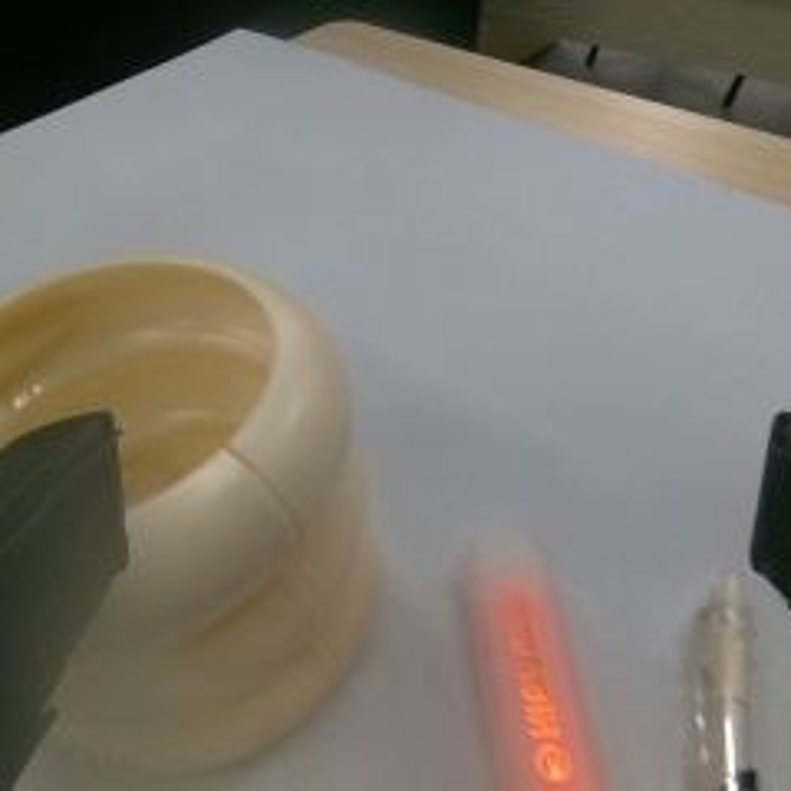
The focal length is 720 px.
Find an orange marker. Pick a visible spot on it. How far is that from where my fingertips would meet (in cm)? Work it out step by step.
Where the fingertips would meet: at (431, 436), depth ≈ 11.2 cm
Orange marker: at (532, 670), depth ≈ 18.0 cm
Forward = object depth - fingertip depth = 18.0 - 11.2 = 6.8 cm
Right of the fingertips ≈ 3.1 cm
Down from the fingertips ≈ 6.3 cm
Distance = sqrt(forward^2 + right^2 + down^2) = sqrt(6.8^2 + 3.1^2 + 6.3^2) = 9.8 cm
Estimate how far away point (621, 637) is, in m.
0.198
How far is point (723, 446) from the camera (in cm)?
23.8
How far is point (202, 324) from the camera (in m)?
0.187
